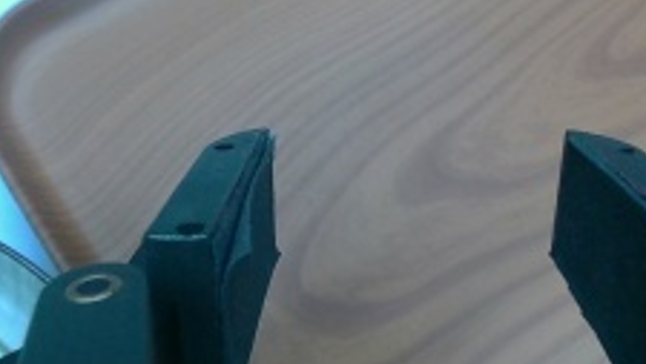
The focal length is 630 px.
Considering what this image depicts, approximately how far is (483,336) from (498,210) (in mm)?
37

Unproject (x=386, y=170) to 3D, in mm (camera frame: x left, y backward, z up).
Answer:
(-19, -187, 4)

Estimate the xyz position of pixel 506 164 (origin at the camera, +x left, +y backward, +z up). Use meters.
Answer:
(-0.056, -0.188, 0.005)

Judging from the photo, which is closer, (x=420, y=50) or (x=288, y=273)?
(x=288, y=273)

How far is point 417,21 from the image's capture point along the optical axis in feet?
0.672

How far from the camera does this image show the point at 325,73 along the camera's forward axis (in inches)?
7.79

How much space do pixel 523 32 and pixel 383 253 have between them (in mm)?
90

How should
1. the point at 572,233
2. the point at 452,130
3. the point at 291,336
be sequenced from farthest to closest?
1. the point at 452,130
2. the point at 291,336
3. the point at 572,233

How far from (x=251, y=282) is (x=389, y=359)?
92 millimetres

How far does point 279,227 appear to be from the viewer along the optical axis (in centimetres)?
18.1

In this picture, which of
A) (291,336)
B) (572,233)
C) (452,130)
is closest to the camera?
(572,233)

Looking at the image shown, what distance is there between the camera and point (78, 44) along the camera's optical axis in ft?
0.655

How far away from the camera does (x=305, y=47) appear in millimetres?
201

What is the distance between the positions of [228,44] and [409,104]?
0.061m

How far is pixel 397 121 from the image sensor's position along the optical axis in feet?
0.631

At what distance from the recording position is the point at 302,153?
0.189 metres

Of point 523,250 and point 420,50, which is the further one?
point 420,50

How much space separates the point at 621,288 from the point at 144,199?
13.6 centimetres

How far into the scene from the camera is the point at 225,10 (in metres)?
0.205

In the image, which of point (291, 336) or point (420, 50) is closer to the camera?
point (291, 336)

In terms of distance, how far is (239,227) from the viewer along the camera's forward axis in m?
0.084

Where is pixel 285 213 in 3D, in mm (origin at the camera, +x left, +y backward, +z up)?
(11, -182, -9)
